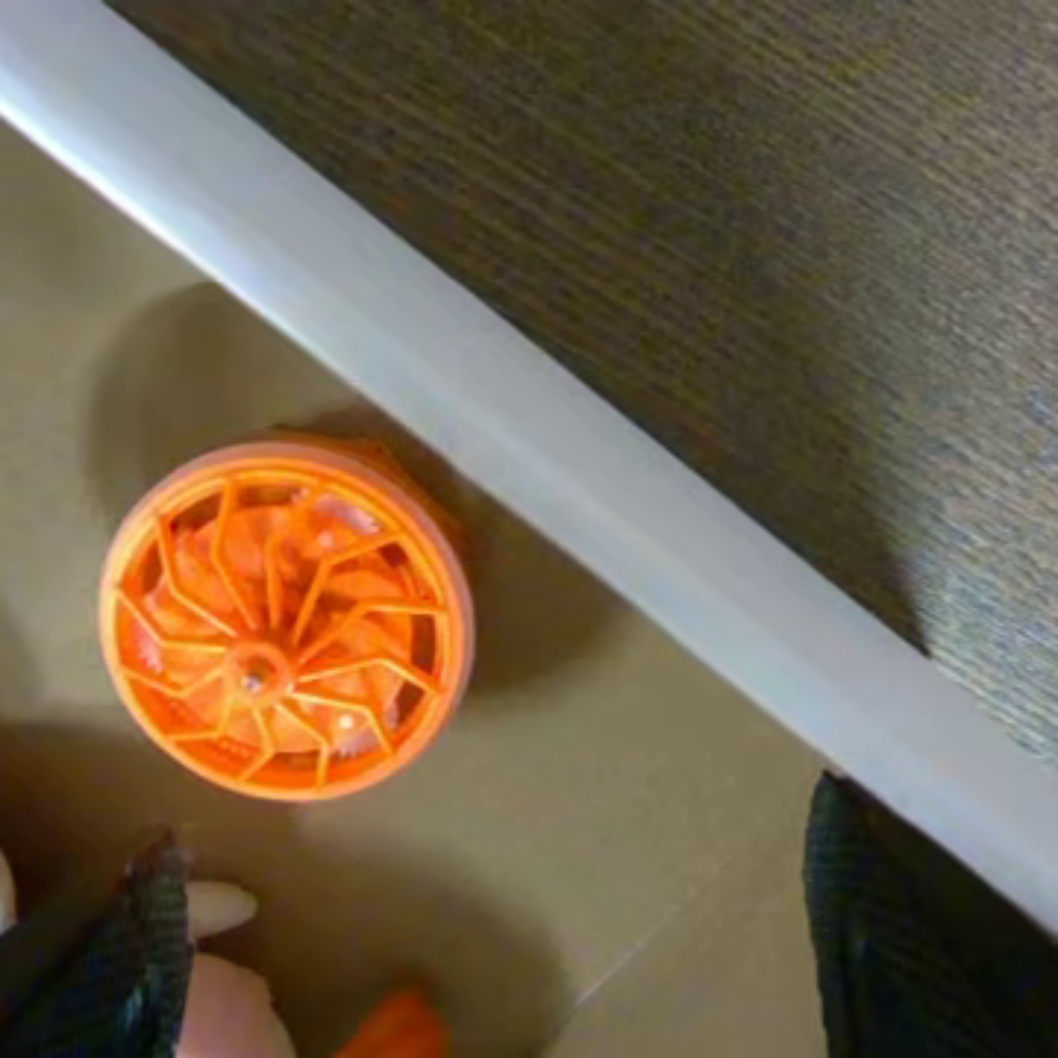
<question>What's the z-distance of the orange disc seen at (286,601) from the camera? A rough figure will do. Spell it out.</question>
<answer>thirteen centimetres</answer>
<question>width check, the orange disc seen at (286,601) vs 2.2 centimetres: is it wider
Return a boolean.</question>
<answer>true</answer>
